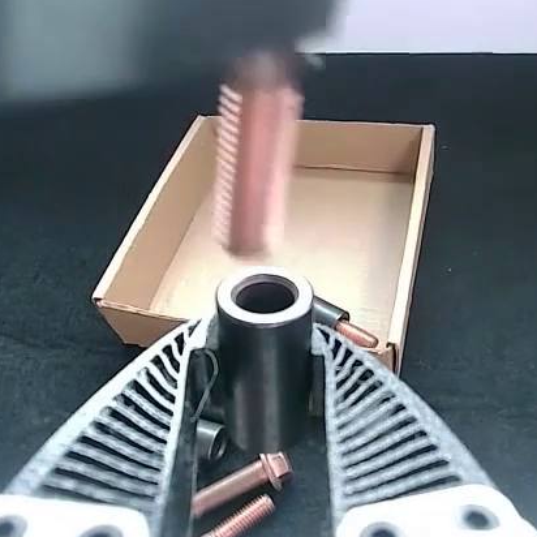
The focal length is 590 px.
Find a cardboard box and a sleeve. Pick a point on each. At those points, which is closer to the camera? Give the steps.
Cardboard box: at (413, 226), depth ≈ 30.3 cm
Sleeve: at (261, 383), depth ≈ 11.8 cm
Depths: 11.8 < 30.3
Closer to the camera: sleeve
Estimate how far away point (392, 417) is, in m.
0.10
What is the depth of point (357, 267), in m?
0.34
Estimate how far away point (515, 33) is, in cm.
45.2
